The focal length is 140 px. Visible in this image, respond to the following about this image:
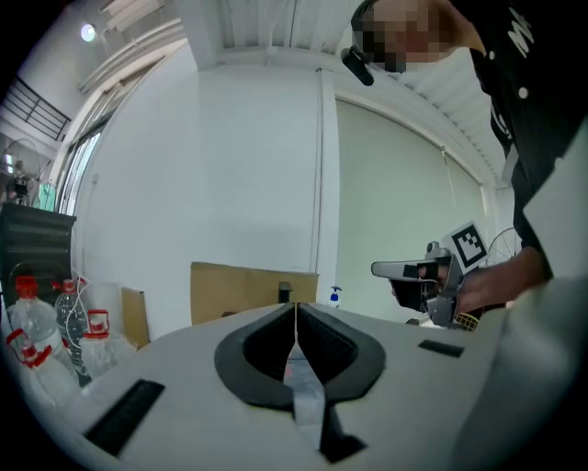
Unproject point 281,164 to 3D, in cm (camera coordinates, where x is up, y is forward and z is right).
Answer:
(38.0, 70.2, -6.9)

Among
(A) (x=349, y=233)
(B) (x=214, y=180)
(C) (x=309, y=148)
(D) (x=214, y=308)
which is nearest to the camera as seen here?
(D) (x=214, y=308)

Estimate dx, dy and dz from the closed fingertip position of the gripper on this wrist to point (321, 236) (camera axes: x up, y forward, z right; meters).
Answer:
(0.041, 0.558, 0.123)

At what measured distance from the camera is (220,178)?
65.7 cm

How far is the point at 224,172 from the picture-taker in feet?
2.174

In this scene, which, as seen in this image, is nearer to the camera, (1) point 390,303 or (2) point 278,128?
(2) point 278,128

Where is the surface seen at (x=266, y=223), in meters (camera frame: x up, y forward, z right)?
(0.055, 0.667, -0.134)

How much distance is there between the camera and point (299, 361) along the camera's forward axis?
1.461ft

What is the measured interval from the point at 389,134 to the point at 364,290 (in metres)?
1.452

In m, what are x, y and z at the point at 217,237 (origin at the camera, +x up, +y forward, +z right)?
(-0.017, 0.633, -0.380)

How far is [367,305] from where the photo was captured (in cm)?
87.8

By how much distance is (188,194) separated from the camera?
631 millimetres

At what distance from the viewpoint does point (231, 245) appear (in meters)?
0.638

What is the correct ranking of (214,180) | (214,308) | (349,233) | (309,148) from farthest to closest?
(349,233) > (309,148) > (214,180) > (214,308)

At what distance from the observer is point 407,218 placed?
0.973 m

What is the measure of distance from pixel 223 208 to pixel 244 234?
174mm

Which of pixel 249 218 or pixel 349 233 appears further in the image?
pixel 349 233

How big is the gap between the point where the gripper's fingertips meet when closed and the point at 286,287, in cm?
44.2

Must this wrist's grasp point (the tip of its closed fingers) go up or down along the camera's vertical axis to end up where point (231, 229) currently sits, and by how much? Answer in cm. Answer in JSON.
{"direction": "up", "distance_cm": 7.7}

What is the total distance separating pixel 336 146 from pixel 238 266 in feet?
2.811

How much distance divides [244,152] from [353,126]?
3.198 ft

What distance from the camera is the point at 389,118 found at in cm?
105.2

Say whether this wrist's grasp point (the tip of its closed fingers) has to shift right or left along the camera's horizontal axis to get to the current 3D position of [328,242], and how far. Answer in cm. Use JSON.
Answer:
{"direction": "right", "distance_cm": 16.0}

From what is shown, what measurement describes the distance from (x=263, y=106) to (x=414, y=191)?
142.6 cm

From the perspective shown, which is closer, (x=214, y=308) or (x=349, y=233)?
(x=214, y=308)

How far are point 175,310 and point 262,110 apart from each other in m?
1.315

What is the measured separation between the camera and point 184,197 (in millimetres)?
626
